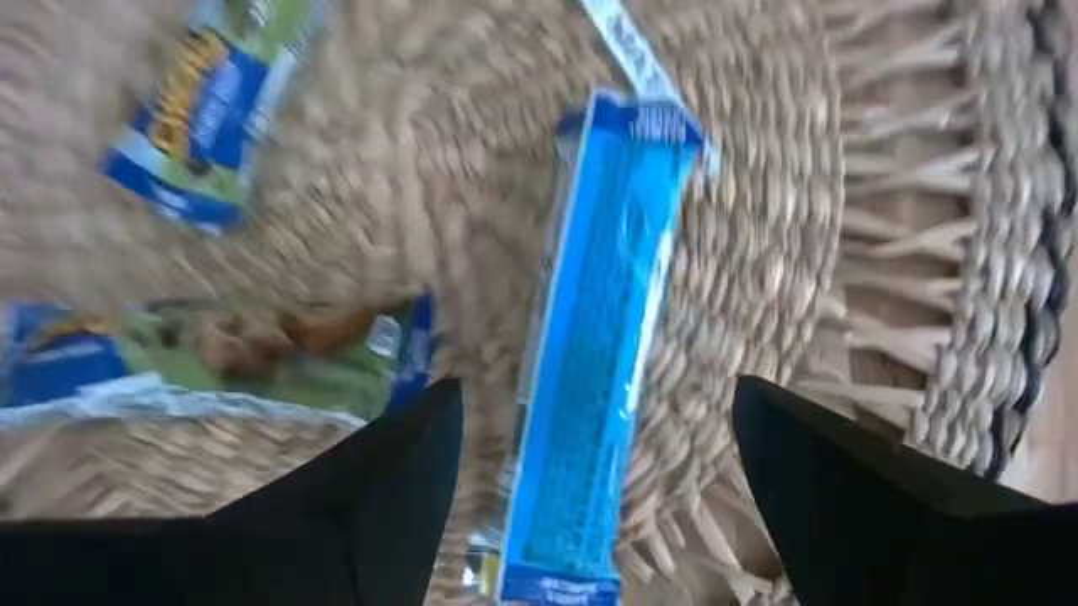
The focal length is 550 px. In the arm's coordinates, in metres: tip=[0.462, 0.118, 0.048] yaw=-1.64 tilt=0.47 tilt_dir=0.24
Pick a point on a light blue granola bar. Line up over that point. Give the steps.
Light blue granola bar: at (593, 337)
Where the gripper would land: (609, 388)
Gap right in the image ≈ -0.004 m
Gap up in the image ≈ 0.013 m
Image right, in the arm's axes = (cos(yaw), sin(yaw)) = (cos(-1.64), sin(-1.64)) = (-0.069, -0.998)
Image up, in the arm's axes = (-sin(yaw), cos(yaw)) = (0.998, -0.069)
Move = gap right · image right + gap up · image up = -0.004 · (-0.069, -0.998) + 0.013 · (0.998, -0.069) = (0.013, 0.003) m
New position = tip + move = (0.462, 0.118) + (0.013, 0.003) = (0.475, 0.121) m
Distance to move = √(0.013² + 0.003²) = 0.013 m
Lined up before the move (within 0.02 m)? 0.013 < 0.02, so yes
